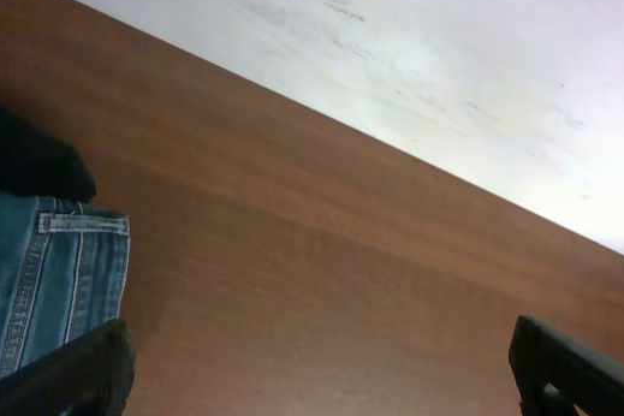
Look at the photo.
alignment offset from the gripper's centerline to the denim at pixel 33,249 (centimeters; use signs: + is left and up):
+19.4, -7.0
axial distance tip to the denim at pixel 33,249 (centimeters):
14.5
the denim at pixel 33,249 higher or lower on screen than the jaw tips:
higher
